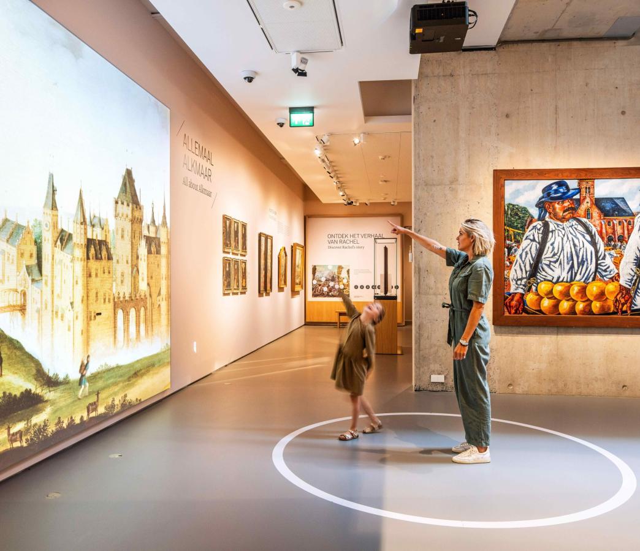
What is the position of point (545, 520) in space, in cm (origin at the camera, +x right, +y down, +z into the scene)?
(126, 137, 272)

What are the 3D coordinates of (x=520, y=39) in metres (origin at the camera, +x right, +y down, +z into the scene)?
(2.49, -2.93, 6.04)

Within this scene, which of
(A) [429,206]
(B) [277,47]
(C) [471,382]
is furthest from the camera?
(A) [429,206]

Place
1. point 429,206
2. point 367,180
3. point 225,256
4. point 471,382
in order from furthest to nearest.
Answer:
point 367,180 → point 225,256 → point 429,206 → point 471,382

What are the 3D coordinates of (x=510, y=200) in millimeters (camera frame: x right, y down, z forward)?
(2319, -915, 5941)

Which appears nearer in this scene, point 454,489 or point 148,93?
point 454,489

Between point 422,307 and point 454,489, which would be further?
point 422,307

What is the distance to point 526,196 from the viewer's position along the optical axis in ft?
19.4

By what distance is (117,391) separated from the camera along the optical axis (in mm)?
4438

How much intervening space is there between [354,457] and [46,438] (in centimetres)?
225

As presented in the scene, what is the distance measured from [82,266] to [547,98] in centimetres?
555

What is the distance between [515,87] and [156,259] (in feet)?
15.6

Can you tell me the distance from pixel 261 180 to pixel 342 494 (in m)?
7.73

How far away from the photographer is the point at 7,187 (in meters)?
3.15

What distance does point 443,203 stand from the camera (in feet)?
20.0

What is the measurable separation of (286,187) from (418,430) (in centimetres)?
914

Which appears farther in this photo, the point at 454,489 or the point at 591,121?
the point at 591,121

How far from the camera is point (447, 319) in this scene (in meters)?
6.08

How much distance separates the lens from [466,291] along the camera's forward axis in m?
3.68

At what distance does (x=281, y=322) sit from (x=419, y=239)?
327 inches

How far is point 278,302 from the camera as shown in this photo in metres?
11.8

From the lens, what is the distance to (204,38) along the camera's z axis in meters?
4.96

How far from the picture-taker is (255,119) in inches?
288
